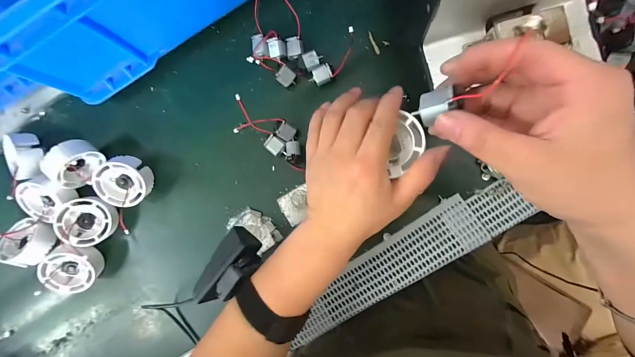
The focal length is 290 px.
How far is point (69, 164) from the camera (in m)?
0.321
